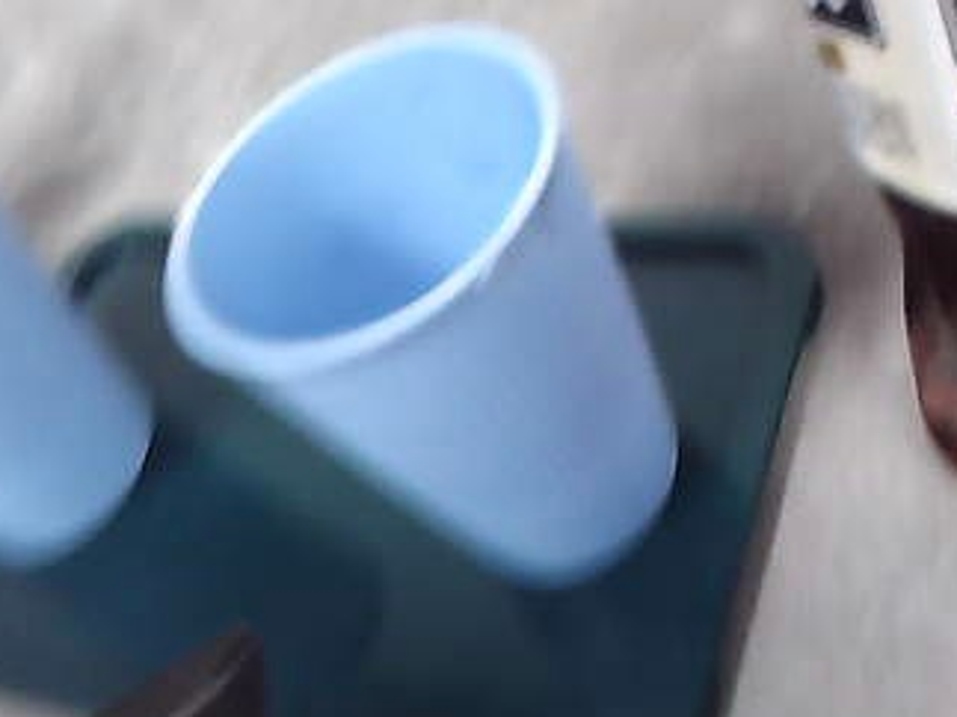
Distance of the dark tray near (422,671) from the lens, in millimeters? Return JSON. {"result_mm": 320}
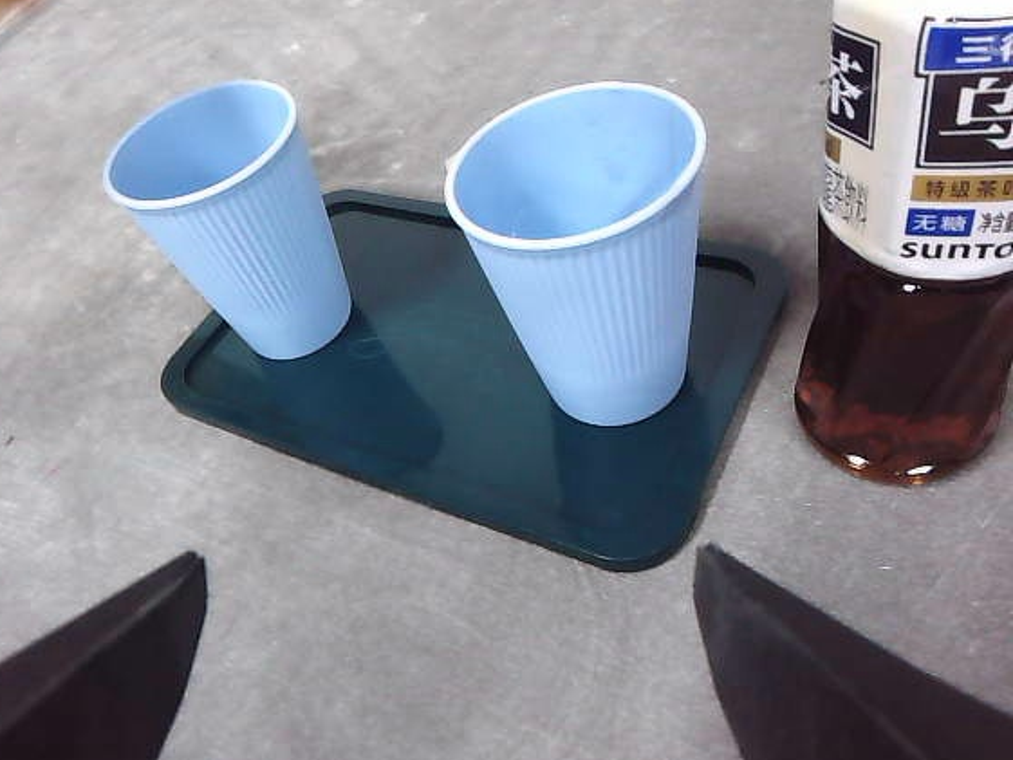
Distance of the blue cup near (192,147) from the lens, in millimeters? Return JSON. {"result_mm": 373}
